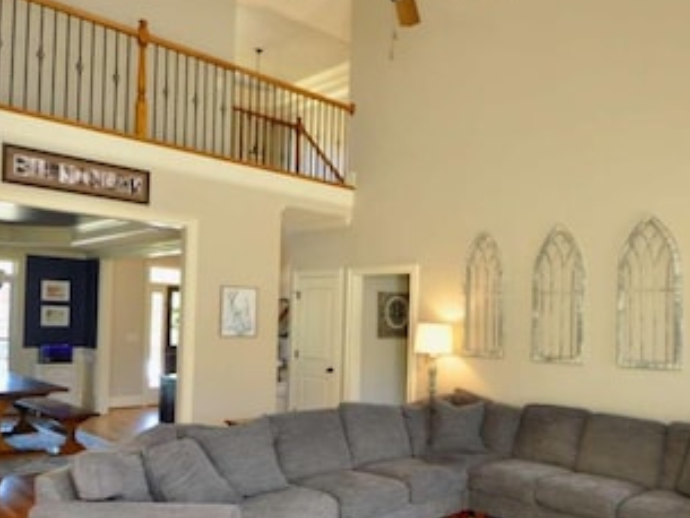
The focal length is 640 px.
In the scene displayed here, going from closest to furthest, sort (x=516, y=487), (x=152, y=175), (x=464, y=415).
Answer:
1. (x=516, y=487)
2. (x=464, y=415)
3. (x=152, y=175)

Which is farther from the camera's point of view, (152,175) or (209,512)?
(152,175)

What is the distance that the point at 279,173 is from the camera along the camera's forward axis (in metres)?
6.61

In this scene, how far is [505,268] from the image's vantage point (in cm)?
546

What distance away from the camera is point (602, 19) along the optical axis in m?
4.96

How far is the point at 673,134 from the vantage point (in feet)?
14.4

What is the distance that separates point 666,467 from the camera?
381 centimetres

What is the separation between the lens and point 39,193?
533 centimetres

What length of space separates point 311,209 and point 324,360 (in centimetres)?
174

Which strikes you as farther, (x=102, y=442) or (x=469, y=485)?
(x=102, y=442)

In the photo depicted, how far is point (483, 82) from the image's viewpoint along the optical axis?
5.88 m

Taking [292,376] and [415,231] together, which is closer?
[415,231]

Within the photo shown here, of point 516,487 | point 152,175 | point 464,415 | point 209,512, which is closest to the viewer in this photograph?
point 209,512

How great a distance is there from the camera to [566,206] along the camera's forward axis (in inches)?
198

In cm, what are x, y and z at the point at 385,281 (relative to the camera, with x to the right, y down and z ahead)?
(50, 27, 722)

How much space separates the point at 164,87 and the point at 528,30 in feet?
12.3

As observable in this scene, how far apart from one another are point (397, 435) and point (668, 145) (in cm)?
293

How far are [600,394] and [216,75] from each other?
5260mm

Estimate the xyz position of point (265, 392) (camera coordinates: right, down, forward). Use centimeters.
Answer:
(-75, 136, 651)

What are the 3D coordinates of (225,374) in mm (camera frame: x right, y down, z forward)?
(-1091, 1119, 6238)

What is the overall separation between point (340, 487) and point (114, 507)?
1419mm

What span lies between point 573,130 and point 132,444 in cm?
390

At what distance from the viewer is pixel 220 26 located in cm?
753
